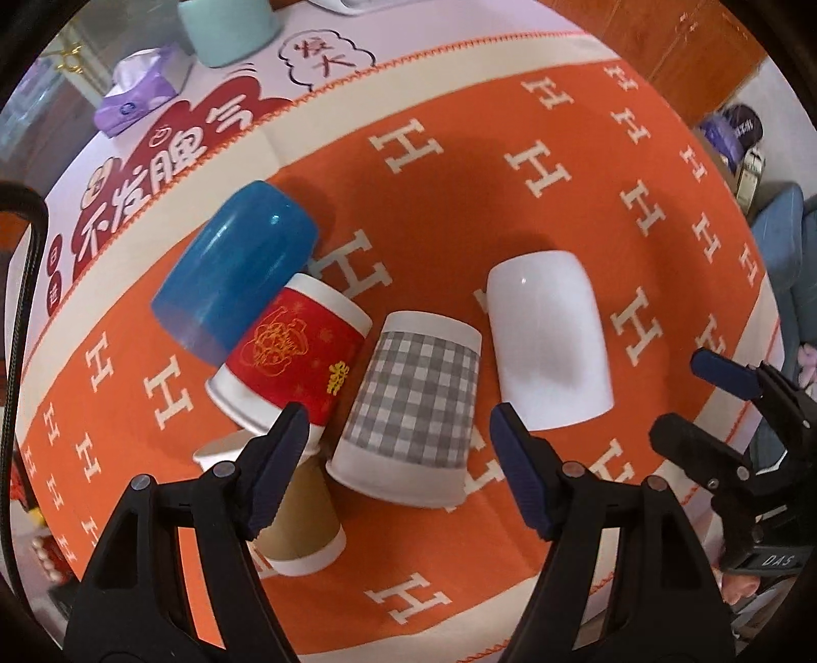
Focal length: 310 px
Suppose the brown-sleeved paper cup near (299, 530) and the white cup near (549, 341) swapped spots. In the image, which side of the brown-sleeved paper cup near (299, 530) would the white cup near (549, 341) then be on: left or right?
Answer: left
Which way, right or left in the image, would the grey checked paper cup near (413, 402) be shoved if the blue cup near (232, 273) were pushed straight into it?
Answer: right
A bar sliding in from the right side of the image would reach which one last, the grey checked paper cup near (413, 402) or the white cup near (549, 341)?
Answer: the grey checked paper cup
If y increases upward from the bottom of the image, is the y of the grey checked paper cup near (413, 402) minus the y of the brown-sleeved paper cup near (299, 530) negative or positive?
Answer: positive
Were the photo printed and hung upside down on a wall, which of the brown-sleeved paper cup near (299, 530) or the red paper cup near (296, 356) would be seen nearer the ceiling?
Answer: the brown-sleeved paper cup
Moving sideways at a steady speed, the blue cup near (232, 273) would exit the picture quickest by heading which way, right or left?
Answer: left
